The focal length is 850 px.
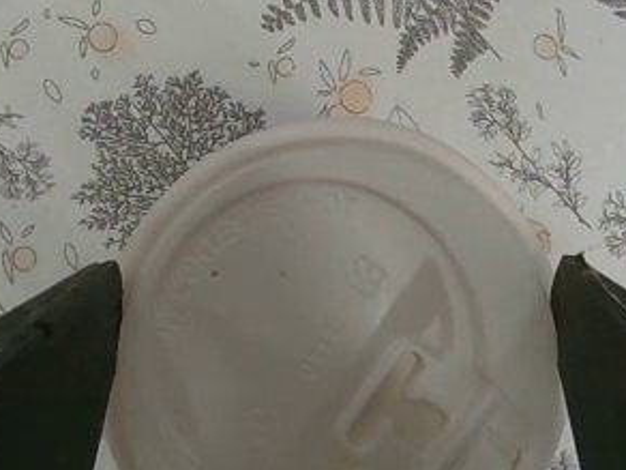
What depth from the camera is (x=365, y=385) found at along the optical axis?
0.150 m

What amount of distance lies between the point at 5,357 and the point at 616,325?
0.080 meters

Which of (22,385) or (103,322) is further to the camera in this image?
(103,322)

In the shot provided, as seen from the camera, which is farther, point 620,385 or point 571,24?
point 571,24

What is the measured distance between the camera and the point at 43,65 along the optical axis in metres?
0.260

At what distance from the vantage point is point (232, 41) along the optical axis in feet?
0.871

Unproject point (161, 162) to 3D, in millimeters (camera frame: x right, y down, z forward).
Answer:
(-47, -23, 265)

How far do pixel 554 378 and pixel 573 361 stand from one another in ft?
0.049

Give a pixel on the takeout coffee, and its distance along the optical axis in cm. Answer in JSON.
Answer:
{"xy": [335, 361], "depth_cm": 15.0}

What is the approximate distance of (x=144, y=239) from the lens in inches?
5.94

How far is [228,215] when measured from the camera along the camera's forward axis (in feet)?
0.485

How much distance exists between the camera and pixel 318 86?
268 mm

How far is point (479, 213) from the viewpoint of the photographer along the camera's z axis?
5.97 inches

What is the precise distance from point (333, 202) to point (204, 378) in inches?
1.50

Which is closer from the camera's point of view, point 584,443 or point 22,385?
point 22,385

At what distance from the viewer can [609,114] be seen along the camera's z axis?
278 mm

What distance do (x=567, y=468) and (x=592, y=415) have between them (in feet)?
0.540

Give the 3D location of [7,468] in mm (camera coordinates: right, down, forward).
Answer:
(-37, 28, 104)
